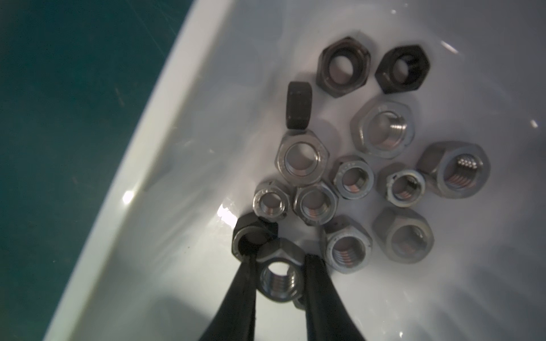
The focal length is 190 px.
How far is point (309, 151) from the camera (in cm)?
9.6
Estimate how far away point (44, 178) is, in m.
0.112
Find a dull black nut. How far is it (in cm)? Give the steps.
Pixel: (300, 91)
Endpoints: (286, 104), (311, 106)
Apparent size = √((311 - 286)² + (106 - 104)²) = 25 px
True size ≈ 1.1 cm
Depth = focal length × true size / apparent size = 190 × 1.1 / 25 = 8.4 cm
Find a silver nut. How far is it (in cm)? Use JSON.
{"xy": [454, 165], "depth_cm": 9.7}
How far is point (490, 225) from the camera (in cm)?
10.2
